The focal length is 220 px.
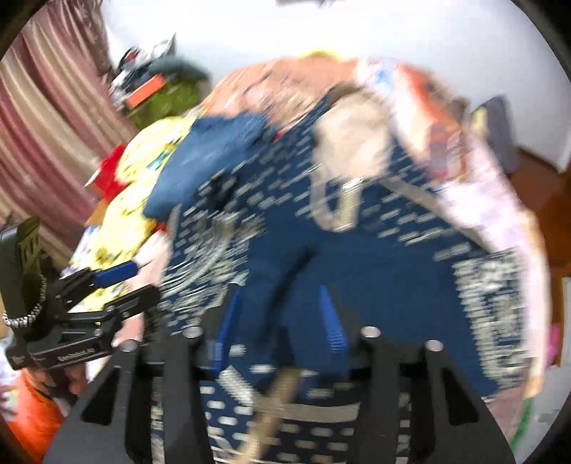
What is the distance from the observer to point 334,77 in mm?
500

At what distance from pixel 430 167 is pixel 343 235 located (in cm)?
23.9

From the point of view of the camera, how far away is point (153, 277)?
35.0cm

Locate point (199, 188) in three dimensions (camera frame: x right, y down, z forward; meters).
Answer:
(-0.104, -0.063, 0.272)

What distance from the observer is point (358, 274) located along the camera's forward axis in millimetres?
205

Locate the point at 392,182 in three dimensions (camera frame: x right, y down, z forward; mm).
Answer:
(138, -65, 236)

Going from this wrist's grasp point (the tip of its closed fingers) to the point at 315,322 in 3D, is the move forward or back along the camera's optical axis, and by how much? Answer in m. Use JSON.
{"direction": "forward", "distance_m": 0.058}

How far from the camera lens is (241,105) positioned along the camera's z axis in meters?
0.515

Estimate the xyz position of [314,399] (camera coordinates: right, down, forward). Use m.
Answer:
(0.029, 0.130, 0.138)

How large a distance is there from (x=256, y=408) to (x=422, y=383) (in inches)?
5.51

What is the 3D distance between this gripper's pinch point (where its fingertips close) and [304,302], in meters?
0.082

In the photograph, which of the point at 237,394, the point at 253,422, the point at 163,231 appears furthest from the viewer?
the point at 163,231

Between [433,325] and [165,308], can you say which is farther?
[165,308]

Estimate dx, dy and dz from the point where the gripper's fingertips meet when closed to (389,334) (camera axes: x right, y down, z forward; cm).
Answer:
(9.8, 5.1, 3.6)

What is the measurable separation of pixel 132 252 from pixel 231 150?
0.321m

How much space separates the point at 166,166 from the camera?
0.398 m

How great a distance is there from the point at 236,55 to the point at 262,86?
1053 mm

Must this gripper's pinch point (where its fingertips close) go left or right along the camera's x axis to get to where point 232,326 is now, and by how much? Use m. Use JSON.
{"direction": "left", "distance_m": 0.022}

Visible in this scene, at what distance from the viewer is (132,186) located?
1.616ft

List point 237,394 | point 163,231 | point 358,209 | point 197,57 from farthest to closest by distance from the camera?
point 197,57 > point 163,231 > point 358,209 > point 237,394

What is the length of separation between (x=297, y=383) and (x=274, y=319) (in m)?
0.066

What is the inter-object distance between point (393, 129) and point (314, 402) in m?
0.398

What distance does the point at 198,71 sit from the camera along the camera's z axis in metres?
1.201

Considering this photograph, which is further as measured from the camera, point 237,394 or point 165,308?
point 165,308

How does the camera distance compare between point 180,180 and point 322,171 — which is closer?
point 322,171

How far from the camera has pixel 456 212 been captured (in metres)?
0.222

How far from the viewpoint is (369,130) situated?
0.296 metres
